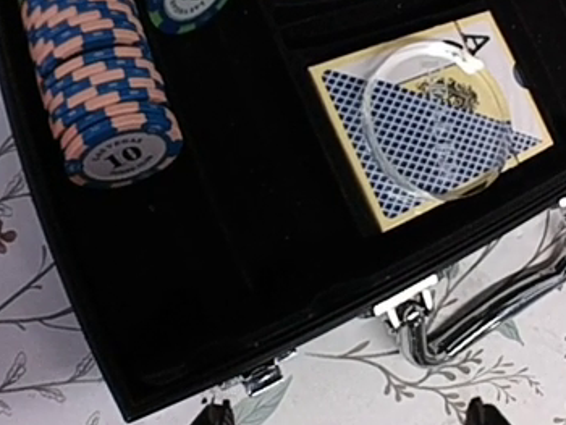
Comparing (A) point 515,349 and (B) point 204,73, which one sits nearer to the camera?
(B) point 204,73

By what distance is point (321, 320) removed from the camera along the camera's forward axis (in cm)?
17.2

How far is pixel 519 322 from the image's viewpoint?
0.226 metres

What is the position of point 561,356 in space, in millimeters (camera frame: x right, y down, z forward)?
(128, 70, 229)

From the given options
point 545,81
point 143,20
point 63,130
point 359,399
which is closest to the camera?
point 63,130

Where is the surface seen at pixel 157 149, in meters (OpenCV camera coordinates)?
(-0.041, -0.020, 0.174)

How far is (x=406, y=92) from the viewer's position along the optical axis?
19.3 cm

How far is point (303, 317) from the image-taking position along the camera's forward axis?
6.51 inches

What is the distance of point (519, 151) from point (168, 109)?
0.449 feet

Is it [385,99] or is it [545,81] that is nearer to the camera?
[385,99]

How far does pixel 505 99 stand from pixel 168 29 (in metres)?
0.134

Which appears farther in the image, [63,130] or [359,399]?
[359,399]

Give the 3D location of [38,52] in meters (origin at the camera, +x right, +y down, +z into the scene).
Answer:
(-0.078, -0.048, 0.158)

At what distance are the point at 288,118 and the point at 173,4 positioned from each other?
0.193 feet

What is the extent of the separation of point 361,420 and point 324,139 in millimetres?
109

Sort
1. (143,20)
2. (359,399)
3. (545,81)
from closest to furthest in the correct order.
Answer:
1. (143,20)
2. (359,399)
3. (545,81)

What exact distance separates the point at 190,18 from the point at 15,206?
95mm

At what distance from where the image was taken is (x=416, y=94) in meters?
0.194

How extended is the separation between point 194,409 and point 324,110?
11.8 cm

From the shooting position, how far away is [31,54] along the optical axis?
162 mm

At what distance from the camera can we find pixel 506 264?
228 millimetres

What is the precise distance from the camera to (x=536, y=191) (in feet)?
0.622

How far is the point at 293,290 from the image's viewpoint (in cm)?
17.9
